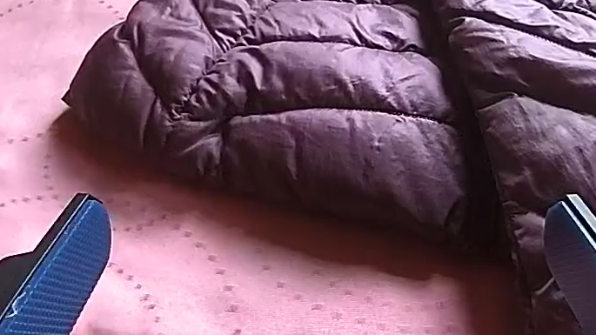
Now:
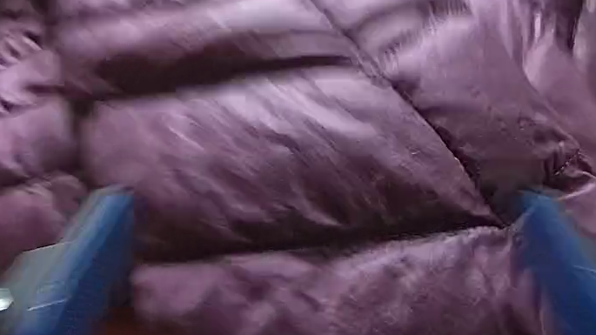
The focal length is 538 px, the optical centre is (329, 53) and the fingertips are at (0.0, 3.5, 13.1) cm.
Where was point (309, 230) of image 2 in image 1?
out of view
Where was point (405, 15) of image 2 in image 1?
out of view
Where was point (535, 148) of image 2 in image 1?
out of view
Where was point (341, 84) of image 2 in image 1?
out of view
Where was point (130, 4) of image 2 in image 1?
[529, 22]
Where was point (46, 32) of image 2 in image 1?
out of view
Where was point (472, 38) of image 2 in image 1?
out of view
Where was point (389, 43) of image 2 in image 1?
out of view
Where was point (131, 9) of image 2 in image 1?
[531, 26]
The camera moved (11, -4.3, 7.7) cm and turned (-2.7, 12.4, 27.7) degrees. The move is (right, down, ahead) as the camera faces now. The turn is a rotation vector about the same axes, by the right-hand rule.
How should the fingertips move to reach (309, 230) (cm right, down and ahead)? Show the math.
In image 1: out of view, so can't triangulate
Estimated depth ≈ 13.3 cm
Right of the camera = (x - centre x) * depth / focal length = (309 - 329) * 13.3 / 538 = -0.5 cm
Down from the camera = (y - centre y) * depth / focal length = (230 - 53) * 13.3 / 538 = 4.4 cm
Offset = (right, down, depth) - fingertips = (-0.5, 4.4, 13.3) - (0.0, 3.5, 13.1) = (-0.5, 0.9, 0.2) cm
Between the fingers? maybe
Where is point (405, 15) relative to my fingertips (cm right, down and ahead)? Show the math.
In image 1: out of view, so can't triangulate
Estimated depth ≈ 16.6 cm
Right of the camera = (x - centre x) * depth / focal length = (405 - 329) * 16.6 / 538 = 2.3 cm
Down from the camera = (y - centre y) * depth / focal length = (15 - 53) * 16.6 / 538 = -1.2 cm
Offset = (right, down, depth) - fingertips = (2.3, -1.2, 16.6) - (0.0, 3.5, 13.1) = (2.3, -4.7, 3.5) cm
Between the fingers? no
